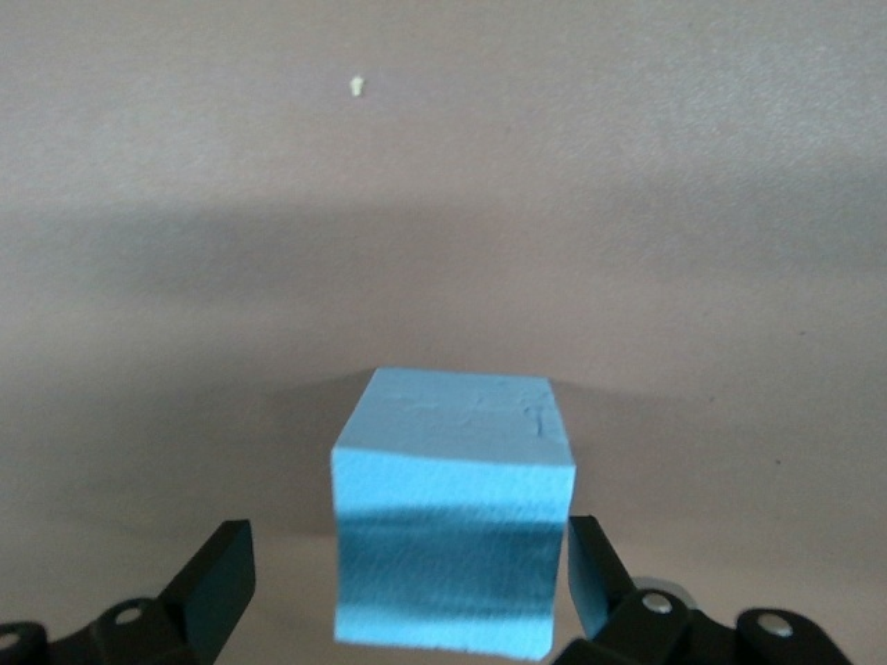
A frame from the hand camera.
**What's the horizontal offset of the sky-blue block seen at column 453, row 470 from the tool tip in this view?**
Right by 0.5 in.

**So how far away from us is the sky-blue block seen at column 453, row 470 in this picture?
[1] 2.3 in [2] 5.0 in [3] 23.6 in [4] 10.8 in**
2

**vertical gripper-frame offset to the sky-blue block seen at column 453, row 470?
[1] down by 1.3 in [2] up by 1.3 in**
2

